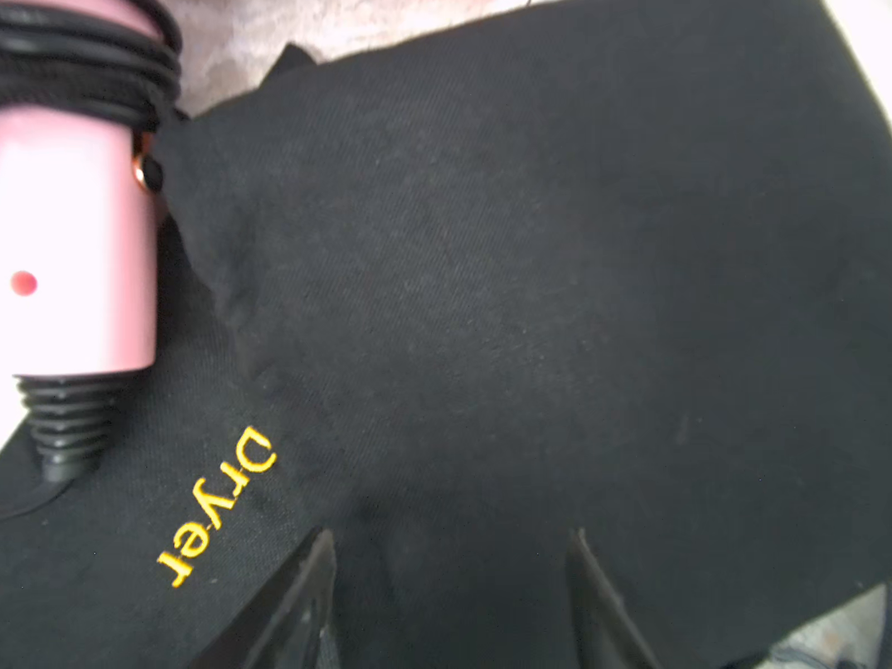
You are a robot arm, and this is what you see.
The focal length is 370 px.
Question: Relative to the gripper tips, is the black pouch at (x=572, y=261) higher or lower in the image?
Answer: Higher.

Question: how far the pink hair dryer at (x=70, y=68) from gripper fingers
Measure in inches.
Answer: Approximately 5.6 inches.

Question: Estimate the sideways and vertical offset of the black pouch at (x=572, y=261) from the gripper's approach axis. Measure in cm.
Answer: Right by 3.7 centimeters, up by 5.4 centimeters.

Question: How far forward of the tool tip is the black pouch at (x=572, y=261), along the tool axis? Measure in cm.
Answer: Approximately 5.5 centimeters.

